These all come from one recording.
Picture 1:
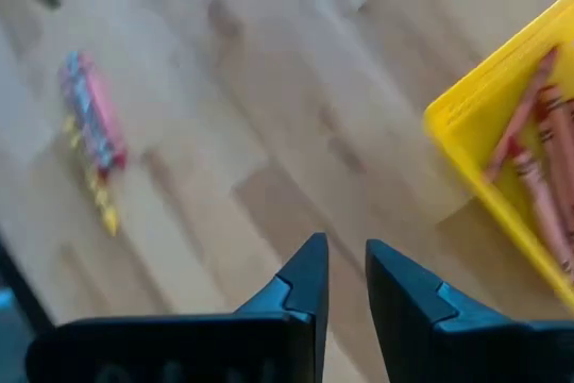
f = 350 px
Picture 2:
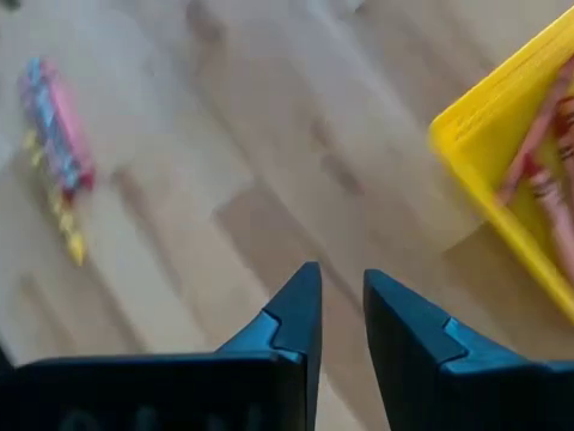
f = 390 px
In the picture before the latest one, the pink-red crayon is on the right.
